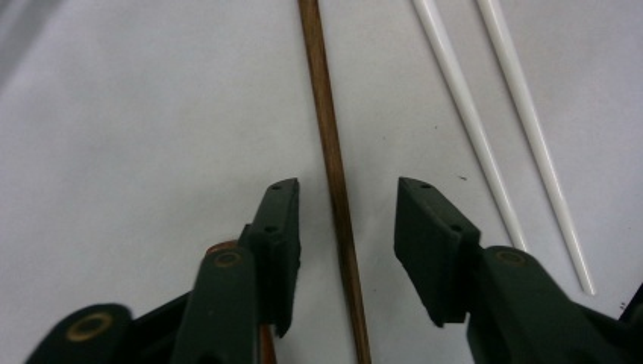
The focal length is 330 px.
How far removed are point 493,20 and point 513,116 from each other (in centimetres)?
3.8

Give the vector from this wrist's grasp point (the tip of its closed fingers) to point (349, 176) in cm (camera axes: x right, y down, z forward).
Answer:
(0.1, -1.0, 0.9)

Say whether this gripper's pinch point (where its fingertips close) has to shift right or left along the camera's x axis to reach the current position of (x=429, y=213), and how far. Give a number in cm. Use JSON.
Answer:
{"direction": "right", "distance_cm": 1.7}

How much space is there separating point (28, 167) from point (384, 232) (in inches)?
4.90

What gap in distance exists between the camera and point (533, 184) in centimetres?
13.2

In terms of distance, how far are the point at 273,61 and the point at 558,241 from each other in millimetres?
134

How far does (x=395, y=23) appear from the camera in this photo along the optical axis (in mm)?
121

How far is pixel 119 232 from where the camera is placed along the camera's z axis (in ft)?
0.370

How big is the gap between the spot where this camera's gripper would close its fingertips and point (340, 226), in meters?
0.012

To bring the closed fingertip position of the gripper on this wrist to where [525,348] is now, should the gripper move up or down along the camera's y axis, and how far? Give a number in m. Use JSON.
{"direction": "down", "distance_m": 0.018}

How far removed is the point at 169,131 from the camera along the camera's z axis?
0.371ft

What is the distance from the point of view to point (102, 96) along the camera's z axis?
0.110 m

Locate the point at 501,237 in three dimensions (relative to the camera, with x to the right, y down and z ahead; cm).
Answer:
(7.2, 2.2, 13.1)

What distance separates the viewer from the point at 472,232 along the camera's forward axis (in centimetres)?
7.1

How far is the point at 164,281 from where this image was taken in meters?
0.116

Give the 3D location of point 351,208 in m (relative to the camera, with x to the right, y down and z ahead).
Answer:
(0.011, 0.010, 0.123)

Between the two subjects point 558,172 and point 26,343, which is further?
point 558,172

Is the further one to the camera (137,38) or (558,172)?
(558,172)

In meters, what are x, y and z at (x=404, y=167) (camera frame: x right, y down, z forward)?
(0.031, -0.006, 0.125)

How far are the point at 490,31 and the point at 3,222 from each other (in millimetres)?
185

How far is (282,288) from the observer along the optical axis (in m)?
0.071

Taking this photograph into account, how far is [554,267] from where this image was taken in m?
0.135

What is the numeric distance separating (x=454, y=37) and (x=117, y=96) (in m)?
0.123

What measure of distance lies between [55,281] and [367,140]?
11.9 cm
